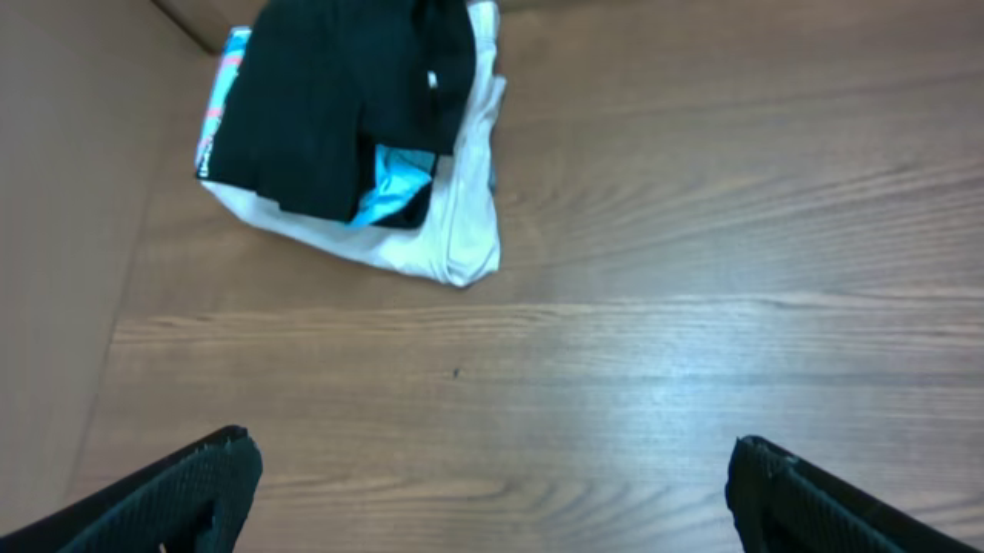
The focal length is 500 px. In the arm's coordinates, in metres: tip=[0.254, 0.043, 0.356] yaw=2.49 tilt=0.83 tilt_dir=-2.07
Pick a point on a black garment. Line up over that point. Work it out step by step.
Black garment: at (332, 94)
Where the gripper would land: (562, 464)
Offset right in the picture ~ -0.156 m
Offset up in the picture ~ 0.264 m
Picture right, in the arm's axes = (cos(yaw), sin(yaw)) = (cos(2.49), sin(2.49)) = (-0.795, 0.606)
Picture up, in the arm's axes = (-sin(yaw), cos(yaw)) = (-0.606, -0.795)
Move = offset right * picture right + offset up * picture up = -0.156 * (-0.795, 0.606) + 0.264 * (-0.606, -0.795) = (-0.036, -0.304) m
Goal = tip + move = (0.254, 0.043) + (-0.036, -0.304) = (0.218, -0.261) m
Distance to move = sqrt((-0.036)**2 + (-0.304)**2) = 0.306 m
Lined up before the move (within 0.02 m)? 0.306 >= 0.02, so no
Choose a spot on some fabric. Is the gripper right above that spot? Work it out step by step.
Fabric: at (446, 252)
Where the gripper would land: (562, 464)
Offset right in the picture ~ -0.100 m
Offset up in the picture ~ 0.190 m
Picture right, in the arm's axes = (cos(yaw), sin(yaw)) = (cos(2.49), sin(2.49)) = (-0.795, 0.606)
Picture up, in the arm's axes = (-sin(yaw), cos(yaw)) = (-0.606, -0.795)
Move = offset right * picture right + offset up * picture up = -0.100 * (-0.795, 0.606) + 0.190 * (-0.606, -0.795) = (-0.036, -0.212) m
Goal = tip + move = (0.254, 0.043) + (-0.036, -0.212) = (0.218, -0.169) m
Distance to move = sqrt((-0.036)**2 + (-0.212)**2) = 0.215 m
Lined up (within 0.02 m)? 0.215 >= 0.02, so no
